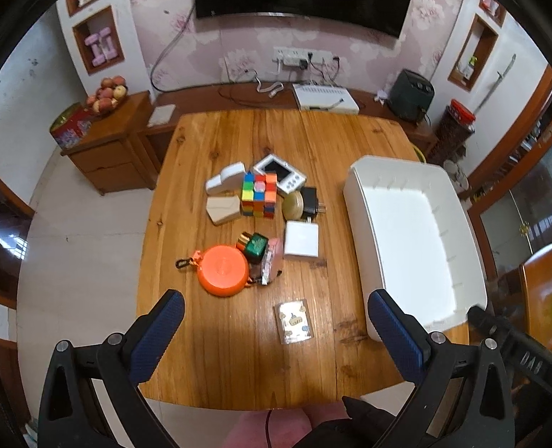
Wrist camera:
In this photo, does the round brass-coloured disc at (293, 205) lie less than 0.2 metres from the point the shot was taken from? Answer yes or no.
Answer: No
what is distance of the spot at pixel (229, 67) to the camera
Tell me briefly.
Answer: I'd estimate 1.009 metres.
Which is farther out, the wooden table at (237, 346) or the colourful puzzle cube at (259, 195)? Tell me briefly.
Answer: Probably the colourful puzzle cube.
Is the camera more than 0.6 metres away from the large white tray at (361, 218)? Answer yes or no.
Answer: No
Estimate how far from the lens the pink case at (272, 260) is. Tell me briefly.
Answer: Depth: 0.304 metres.
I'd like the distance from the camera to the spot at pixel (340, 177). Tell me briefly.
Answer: 0.440 metres.
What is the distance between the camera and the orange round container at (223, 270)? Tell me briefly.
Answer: Close to 0.297 metres.
